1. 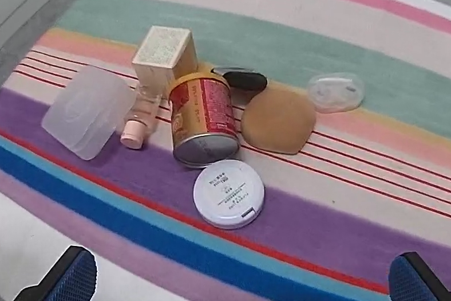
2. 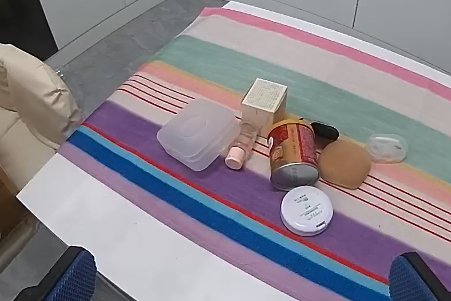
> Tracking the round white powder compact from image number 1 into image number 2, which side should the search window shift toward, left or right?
right
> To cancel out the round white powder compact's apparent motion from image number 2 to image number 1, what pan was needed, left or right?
left
